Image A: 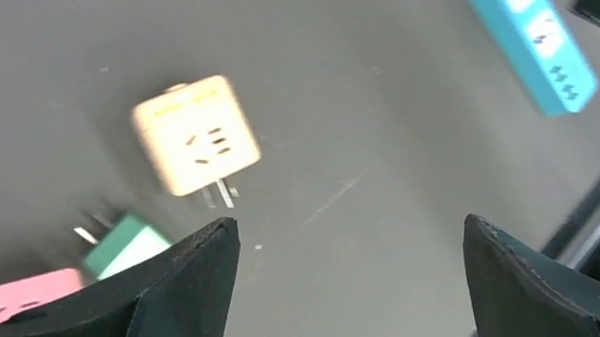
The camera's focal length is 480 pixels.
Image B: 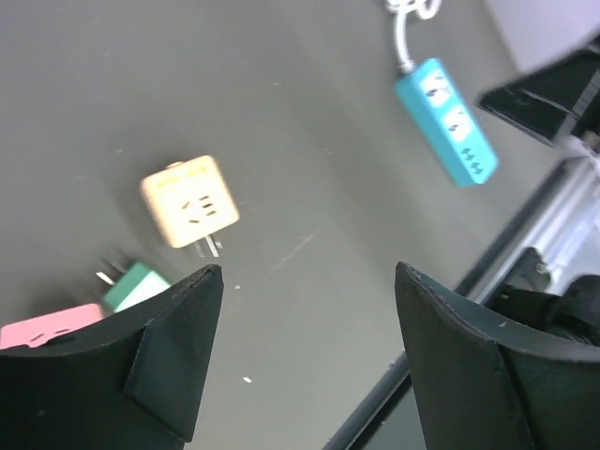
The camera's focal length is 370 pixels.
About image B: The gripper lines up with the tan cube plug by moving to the left.
